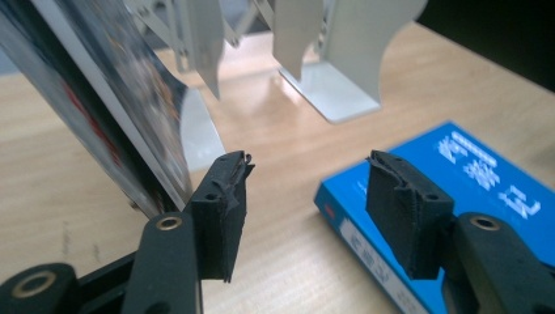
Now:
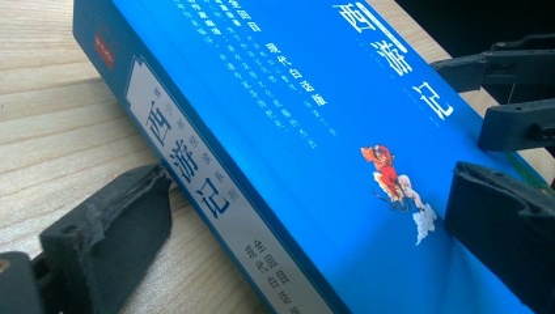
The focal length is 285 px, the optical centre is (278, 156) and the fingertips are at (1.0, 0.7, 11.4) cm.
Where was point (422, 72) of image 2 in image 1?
[510, 177]
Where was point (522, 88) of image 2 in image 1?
out of view
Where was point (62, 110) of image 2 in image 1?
[310, 231]
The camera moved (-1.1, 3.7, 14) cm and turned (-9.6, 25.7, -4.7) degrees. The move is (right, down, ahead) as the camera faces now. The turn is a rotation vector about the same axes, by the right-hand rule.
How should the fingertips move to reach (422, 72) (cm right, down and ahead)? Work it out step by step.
Same point in image 1: (510, 177)
Lens distortion: small
Without the rotation = (510, 177) rotated by (9.6, -25.7, 4.7) degrees = (346, 140)
Parallax in x = 346 − 422 = -76 px
Pixels from centre = 346 − 278 = 68 px
Depth = (focal length × move right − pixels from centre × move ahead) / parallax = (285 × (-1.1) − 68 × 14) / (-76) = (-313.5 − 952) / (-76) = -1265.5 / (-76) = 16.7 cm
Right of the camera = (x − centre x) × depth / focal length = (422 − 278) × 16.7 / 285 = 8.4 cm
Down from the camera = (y − centre y) × depth / focal length = (72 − 156) × 16.7 / 285 = -4.9 cm
Offset = (right, down, depth) − fingertips = (8.4, -4.9, 16.7) − (1.0, 0.7, 11.4) = (7.4, -5.6, 5.3) cm
Between the fingers? no
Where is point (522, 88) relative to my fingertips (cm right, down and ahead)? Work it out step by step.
Same point in image 1: out of view, so can't triangulate
Depth ≈ 18.8 cm
Right of the camera ≈ 16.3 cm
Down from the camera ≈ -4.6 cm
Offset = (right, down, depth) − fingertips = (16.3, -4.6, 18.8) − (1.0, 0.7, 11.4) = (15.3, -5.3, 7.4) cm
Between the fingers? no
